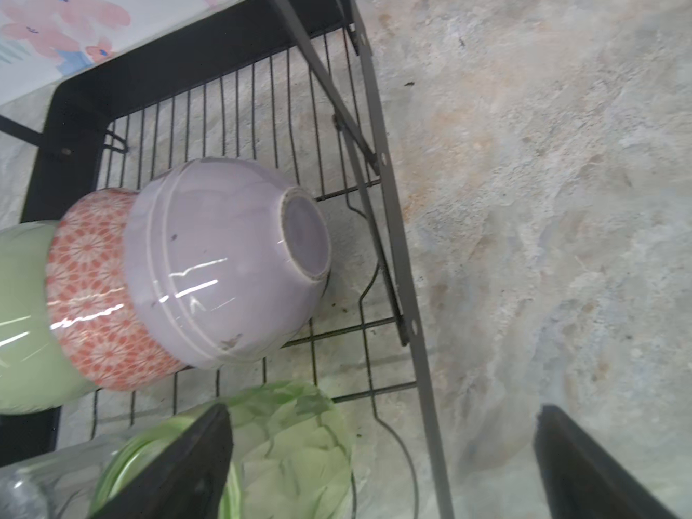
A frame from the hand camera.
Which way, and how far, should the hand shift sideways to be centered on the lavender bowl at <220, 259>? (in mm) 71 to the left
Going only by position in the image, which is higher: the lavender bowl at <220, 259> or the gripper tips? the lavender bowl at <220, 259>
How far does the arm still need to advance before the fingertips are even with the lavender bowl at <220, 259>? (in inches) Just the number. 2.9
